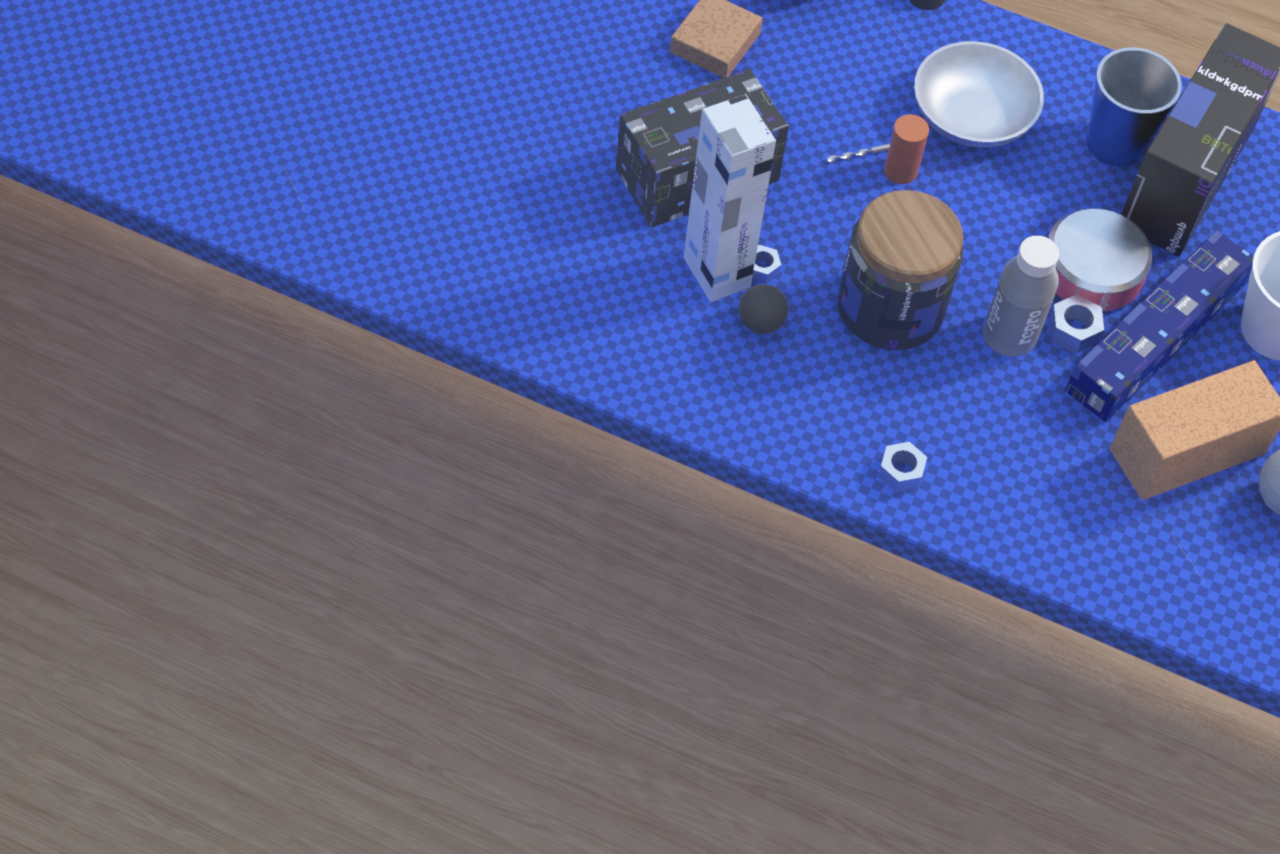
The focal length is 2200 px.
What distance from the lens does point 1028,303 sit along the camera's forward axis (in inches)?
66.97

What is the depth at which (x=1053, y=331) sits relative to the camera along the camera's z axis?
5.795 feet

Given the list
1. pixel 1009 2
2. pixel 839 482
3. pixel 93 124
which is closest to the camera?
pixel 839 482

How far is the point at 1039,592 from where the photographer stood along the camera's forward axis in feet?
5.425

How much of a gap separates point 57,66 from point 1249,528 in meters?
1.050

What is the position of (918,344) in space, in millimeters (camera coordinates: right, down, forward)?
(222, -66, 1755)

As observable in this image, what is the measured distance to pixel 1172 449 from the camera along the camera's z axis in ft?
5.417

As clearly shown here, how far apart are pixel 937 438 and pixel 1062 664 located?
663 millimetres

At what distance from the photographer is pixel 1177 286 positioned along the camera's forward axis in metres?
1.763

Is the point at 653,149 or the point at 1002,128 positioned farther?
the point at 1002,128

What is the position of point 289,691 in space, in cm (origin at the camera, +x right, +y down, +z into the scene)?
(-35.6, 26.9, 223.6)

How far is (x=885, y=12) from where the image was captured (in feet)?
6.398

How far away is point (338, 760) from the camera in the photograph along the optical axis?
2.200 metres

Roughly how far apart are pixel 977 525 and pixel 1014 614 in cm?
67.4

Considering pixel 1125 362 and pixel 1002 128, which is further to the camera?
pixel 1002 128

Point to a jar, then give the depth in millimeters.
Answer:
[900, 270], 1672 millimeters

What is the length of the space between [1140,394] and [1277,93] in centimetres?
112.4

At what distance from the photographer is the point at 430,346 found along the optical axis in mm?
1752
